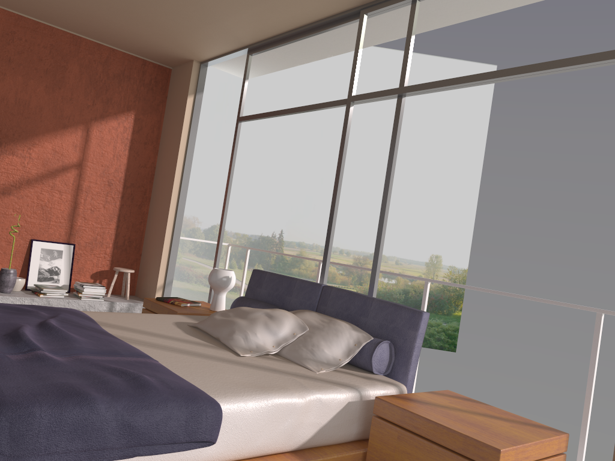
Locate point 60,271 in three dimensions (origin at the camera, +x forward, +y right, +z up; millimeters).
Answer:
(5966, -2762, -461)

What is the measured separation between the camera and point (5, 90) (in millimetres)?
5553

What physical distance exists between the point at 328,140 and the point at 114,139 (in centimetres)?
1750

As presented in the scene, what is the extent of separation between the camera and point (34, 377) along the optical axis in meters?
1.84

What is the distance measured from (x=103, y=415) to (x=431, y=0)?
362 centimetres

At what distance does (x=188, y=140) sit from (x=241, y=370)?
4.25 meters

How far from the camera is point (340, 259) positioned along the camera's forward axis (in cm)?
2311

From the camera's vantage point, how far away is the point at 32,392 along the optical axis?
1.70 meters

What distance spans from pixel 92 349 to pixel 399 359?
1569mm

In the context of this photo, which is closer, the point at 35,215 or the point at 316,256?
the point at 35,215

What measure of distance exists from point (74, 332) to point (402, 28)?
3.54 metres

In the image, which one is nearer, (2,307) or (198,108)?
(2,307)

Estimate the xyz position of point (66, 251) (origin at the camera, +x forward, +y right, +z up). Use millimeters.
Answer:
(6024, -2727, -241)

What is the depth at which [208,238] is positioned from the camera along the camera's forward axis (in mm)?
23099

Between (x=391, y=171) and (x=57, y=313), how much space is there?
92.7 inches

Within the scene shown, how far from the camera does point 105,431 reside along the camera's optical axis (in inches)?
66.8

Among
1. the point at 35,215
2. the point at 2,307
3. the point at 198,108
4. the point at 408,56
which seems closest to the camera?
the point at 2,307

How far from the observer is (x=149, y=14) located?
509cm

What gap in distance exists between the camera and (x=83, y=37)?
5999 millimetres

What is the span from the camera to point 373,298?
10.5 feet

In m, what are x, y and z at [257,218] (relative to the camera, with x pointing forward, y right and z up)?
(23.14, -2.18, 0.51)

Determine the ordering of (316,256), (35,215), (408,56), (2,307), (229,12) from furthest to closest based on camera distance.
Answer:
(316,256), (35,215), (229,12), (408,56), (2,307)
